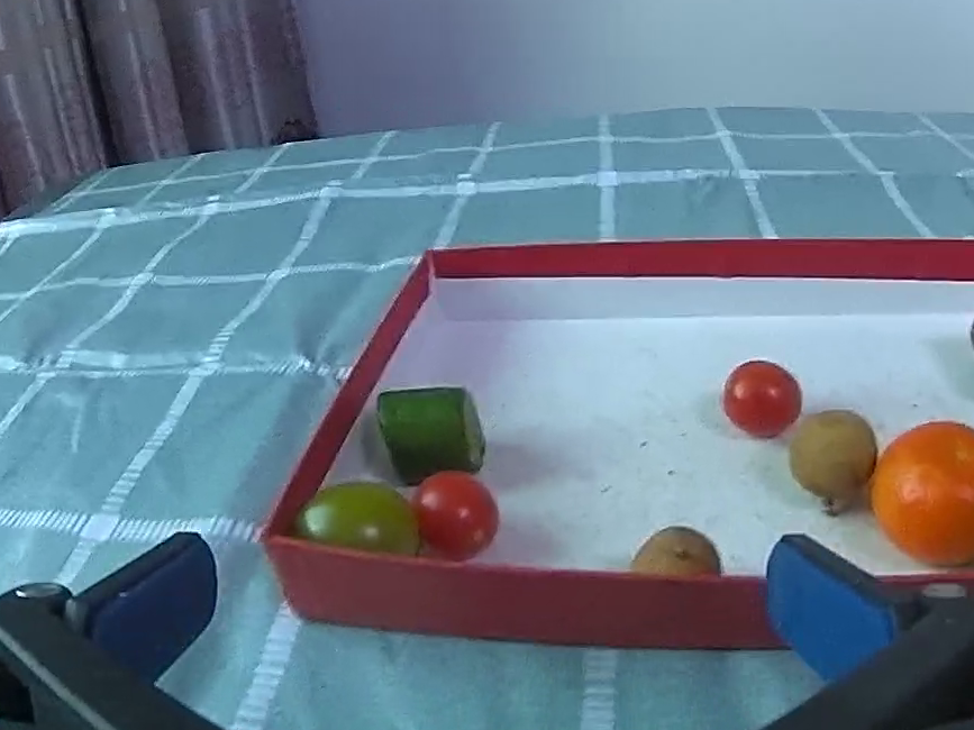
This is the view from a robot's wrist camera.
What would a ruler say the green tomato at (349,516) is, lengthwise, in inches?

1.2in.

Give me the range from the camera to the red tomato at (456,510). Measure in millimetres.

234mm.

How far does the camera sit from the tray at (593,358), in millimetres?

334mm.

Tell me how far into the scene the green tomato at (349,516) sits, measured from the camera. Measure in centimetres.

22.0cm.

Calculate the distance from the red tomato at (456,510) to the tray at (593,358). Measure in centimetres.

11.9cm.

